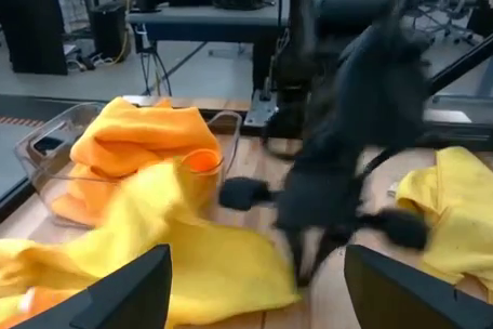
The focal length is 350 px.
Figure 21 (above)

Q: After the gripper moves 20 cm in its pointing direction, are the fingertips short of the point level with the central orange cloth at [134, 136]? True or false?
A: True.
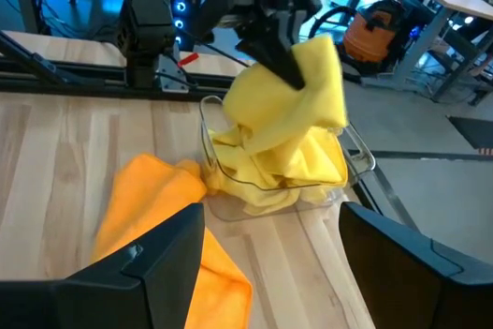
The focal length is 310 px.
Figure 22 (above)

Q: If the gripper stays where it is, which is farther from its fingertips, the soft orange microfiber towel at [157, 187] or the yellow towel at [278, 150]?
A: soft orange microfiber towel
